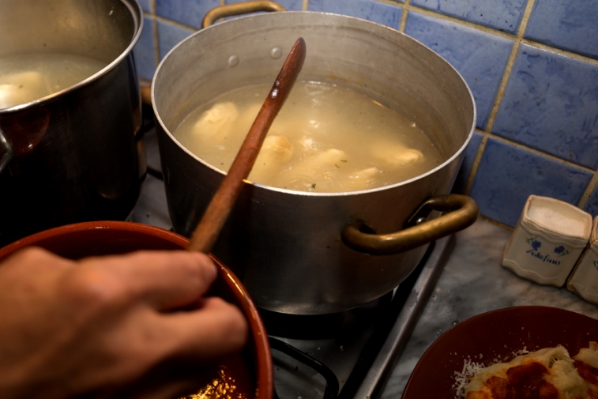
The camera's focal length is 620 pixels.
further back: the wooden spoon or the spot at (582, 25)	the spot at (582, 25)
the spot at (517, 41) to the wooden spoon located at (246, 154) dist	33 cm
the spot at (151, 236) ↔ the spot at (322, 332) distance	22 cm
